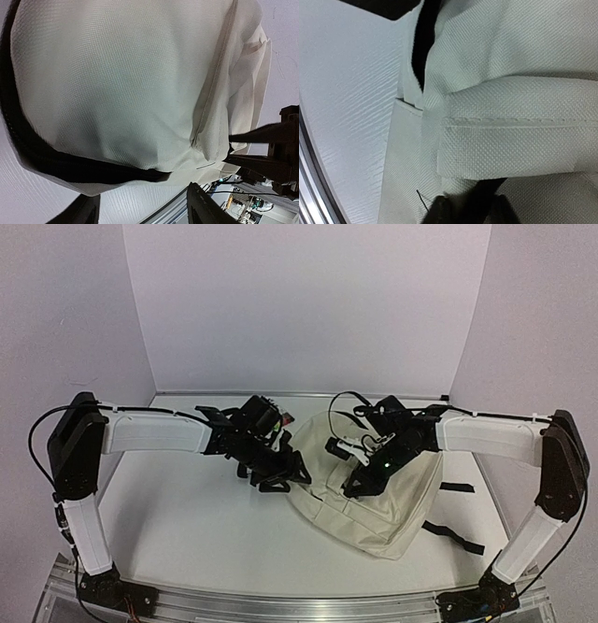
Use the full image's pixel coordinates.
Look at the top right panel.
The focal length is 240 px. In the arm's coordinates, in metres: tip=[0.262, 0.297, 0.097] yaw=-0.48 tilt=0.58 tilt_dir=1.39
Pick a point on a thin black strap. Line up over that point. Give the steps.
Thin black strap: pixel (483, 200)
Going straight down, the gripper lands at: (478, 203)
Offset right in the picture: about 0.003 m
Offset up in the picture: about 0.004 m
Picture right, in the arm's axes = (cos(yaw), sin(yaw)) = (cos(-0.48), sin(-0.48)) = (0.887, -0.462)
Picture up, in the arm's axes = (-sin(yaw), cos(yaw)) = (0.462, 0.887)
Move = offset right * picture right + offset up * picture up = 0.003 * (0.887, -0.462) + 0.004 * (0.462, 0.887) = (0.005, 0.002) m
New position = tip + move = (0.262, 0.297) + (0.005, 0.002) = (0.267, 0.299) m
Length of the move = sqrt(0.005^2 + 0.002^2) = 0.005 m
Already lined up (within 0.02 m)? 0.005 < 0.02, so yes
